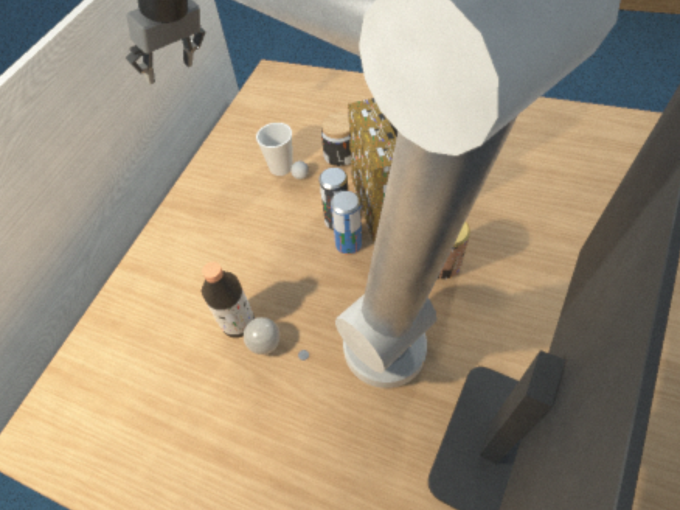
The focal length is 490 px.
The depth of the can at [346, 221] is 87.5 cm.
The depth of the jar at [336, 139] is 103.6 cm.
The depth of the ball at [261, 336] is 80.8 cm.
